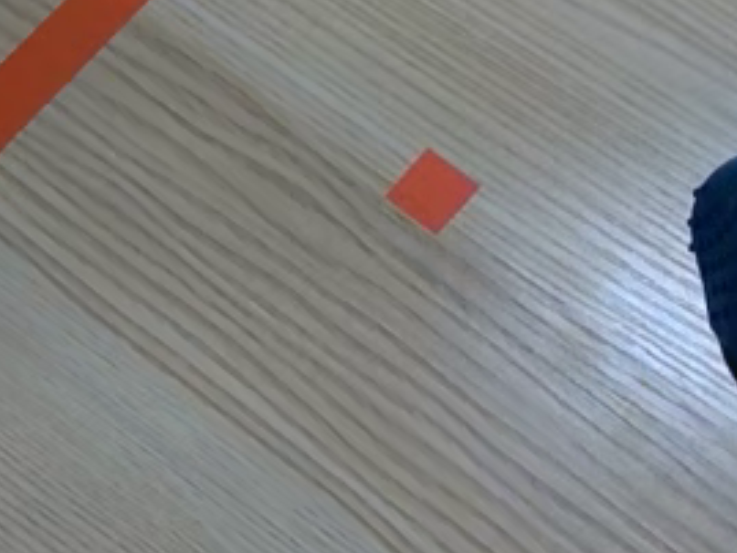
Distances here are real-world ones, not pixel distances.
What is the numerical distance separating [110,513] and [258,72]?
13.5 centimetres

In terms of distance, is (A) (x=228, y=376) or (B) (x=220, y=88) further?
(B) (x=220, y=88)

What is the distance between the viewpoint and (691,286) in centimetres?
31.5

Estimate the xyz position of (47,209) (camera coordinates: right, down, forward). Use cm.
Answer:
(-9.2, -2.0, 31.1)

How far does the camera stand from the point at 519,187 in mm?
321

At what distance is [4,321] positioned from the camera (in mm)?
301

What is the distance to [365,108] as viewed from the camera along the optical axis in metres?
0.326

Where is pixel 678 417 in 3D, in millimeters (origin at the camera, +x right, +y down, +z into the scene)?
(86, 39, 303)

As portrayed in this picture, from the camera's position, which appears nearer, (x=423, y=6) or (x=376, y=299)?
(x=376, y=299)

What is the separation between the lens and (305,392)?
0.982ft

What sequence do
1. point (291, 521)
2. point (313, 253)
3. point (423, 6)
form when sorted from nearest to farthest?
point (291, 521) → point (313, 253) → point (423, 6)

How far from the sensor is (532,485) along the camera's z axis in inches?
11.62

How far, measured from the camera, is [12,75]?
323 mm

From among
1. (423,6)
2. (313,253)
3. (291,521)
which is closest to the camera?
(291,521)

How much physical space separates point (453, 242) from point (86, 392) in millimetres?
111

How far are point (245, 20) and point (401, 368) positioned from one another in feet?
0.393

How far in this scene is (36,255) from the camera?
307mm

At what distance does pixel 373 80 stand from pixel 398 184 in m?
0.035

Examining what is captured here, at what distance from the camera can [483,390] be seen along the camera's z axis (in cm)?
30.2

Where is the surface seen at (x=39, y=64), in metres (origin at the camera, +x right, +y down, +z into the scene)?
(-0.100, -0.065, 0.324)

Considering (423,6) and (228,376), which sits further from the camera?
(423,6)

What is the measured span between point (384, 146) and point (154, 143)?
6.9 cm

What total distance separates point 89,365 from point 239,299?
4.4 centimetres
